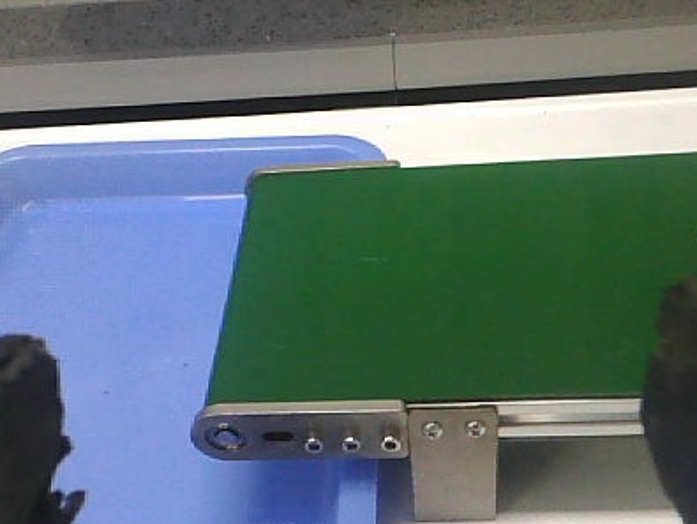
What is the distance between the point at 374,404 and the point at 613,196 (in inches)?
6.48

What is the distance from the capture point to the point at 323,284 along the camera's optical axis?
1.249 feet

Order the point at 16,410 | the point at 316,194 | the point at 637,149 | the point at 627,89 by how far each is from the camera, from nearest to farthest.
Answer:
the point at 16,410
the point at 316,194
the point at 637,149
the point at 627,89

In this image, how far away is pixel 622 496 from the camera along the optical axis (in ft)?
1.216

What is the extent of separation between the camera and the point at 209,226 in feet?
1.721

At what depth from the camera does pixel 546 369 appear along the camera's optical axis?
0.334 m

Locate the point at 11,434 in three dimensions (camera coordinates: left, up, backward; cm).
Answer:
(3.6, -1.8, -9.5)

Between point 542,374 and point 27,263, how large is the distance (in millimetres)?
319

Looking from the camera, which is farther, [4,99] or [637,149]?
[4,99]

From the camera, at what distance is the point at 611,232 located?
0.391 metres

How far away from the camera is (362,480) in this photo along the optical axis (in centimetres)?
35.3

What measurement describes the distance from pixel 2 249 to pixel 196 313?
0.465 feet

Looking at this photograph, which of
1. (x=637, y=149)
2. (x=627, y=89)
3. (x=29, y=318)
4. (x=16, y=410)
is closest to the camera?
(x=16, y=410)

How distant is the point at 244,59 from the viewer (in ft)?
1.962

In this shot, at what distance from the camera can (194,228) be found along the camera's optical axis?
0.524 meters

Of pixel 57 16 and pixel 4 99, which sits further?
pixel 4 99

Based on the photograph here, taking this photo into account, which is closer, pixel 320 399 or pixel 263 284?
pixel 320 399

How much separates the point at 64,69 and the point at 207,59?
10.3cm

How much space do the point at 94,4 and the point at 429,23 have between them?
226mm

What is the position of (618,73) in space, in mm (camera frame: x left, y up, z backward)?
(-188, 131, -594)

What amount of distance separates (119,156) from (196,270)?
10.0 cm

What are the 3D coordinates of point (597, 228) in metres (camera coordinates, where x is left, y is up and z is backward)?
(-0.113, 0.015, -0.394)

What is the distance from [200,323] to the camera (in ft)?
1.518
